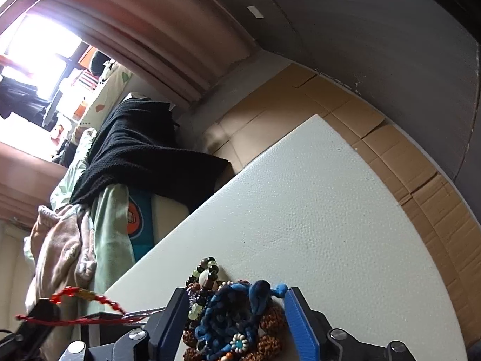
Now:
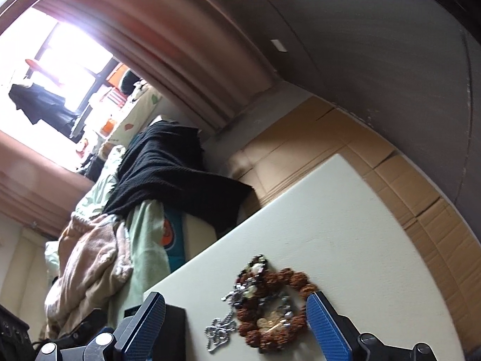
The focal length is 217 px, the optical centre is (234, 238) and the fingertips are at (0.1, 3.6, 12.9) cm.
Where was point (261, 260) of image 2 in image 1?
[210, 266]
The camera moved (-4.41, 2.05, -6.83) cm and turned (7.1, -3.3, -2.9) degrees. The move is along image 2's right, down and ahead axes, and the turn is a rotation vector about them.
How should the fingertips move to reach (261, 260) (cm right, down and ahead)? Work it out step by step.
In image 1: (210, 266)
Lens distortion: small
With the camera's turn undone = (210, 266) rotated by (-7.1, 3.3, 2.9) degrees = (220, 293)
Disparity in x = 220 − 261 = -41 px
Pixels from centre = 220 − 234 = -14 px
Depth = (focal length × move right − pixels from centre × move ahead) ÷ disparity = (217 × (-4.41) − (-14) × (-6.83)) ÷ (-41) = (-956.97 − 95.62) ÷ (-41) = -1052.59 ÷ (-41) = 25.7 cm
Right of the camera ≈ 3.3 cm
Down from the camera ≈ 2.7 cm
Offset = (right, down, depth) − fingertips = (3.3, 2.7, 25.7) − (0.1, 3.6, 12.9) = (3.2, -0.9, 12.8) cm
Between the fingers? no
